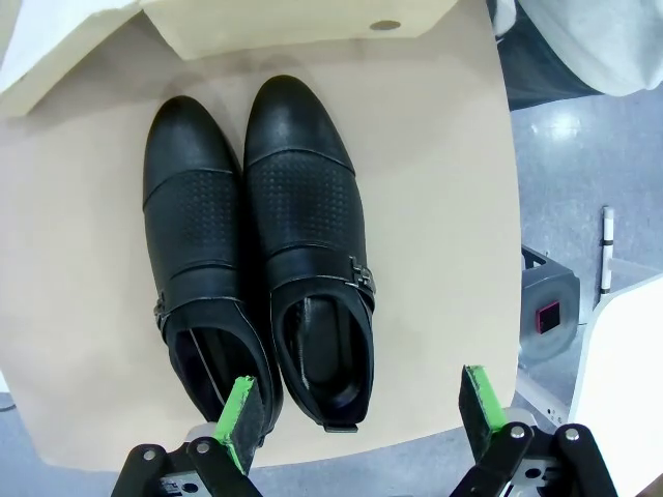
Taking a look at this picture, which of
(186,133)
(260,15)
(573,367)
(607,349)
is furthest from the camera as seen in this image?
(573,367)

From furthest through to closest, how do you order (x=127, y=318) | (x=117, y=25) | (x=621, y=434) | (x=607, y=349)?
(x=621, y=434)
(x=607, y=349)
(x=127, y=318)
(x=117, y=25)

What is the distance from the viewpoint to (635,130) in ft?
4.283

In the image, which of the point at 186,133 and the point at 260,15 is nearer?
the point at 260,15

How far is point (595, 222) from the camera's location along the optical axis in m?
1.353

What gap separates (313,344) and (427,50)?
0.275 meters

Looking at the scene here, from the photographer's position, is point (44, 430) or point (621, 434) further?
point (621, 434)

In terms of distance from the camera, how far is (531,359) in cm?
94.6

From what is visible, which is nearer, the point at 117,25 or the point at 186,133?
the point at 117,25

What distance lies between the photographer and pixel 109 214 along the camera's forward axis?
294 millimetres

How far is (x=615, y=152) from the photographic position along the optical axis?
130.7 centimetres

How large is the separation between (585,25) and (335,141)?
0.318m

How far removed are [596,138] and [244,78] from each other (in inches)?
63.72

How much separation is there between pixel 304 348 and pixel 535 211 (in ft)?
4.415

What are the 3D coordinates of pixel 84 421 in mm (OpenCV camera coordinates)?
(-276, 183, 327)

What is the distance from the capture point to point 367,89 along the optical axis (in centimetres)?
30.2

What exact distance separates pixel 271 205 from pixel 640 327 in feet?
1.647

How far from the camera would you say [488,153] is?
1.071 ft

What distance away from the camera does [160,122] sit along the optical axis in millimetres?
255

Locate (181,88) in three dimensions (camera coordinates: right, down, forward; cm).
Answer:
(-12.8, -14.5, 28.2)

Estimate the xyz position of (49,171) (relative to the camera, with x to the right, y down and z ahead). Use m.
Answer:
(-0.266, -0.082, 0.277)

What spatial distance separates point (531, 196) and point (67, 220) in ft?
4.722

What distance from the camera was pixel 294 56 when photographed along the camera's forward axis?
28.9 centimetres
